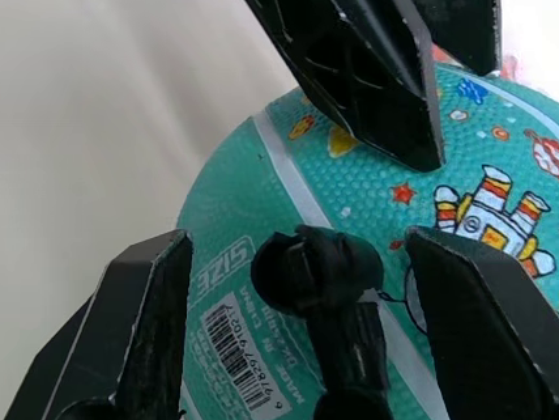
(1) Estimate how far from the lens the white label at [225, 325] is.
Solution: Roughly 11.6 centimeters.
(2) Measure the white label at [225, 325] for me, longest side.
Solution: Best guess, 2.8 centimeters.
